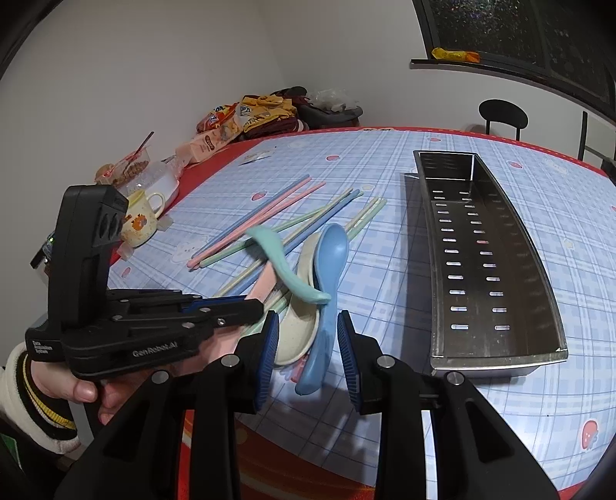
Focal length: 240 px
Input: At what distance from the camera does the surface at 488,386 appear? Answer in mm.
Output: Maybe 102 mm.
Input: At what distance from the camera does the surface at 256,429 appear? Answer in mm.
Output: Maybe 126 mm.
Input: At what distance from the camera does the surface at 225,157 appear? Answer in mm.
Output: Maybe 651 mm.
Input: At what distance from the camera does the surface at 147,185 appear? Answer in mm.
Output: Maybe 408 mm.
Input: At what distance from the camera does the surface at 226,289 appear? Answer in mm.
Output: Maybe 228 mm.
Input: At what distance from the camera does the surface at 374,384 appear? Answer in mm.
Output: Maybe 68 mm.
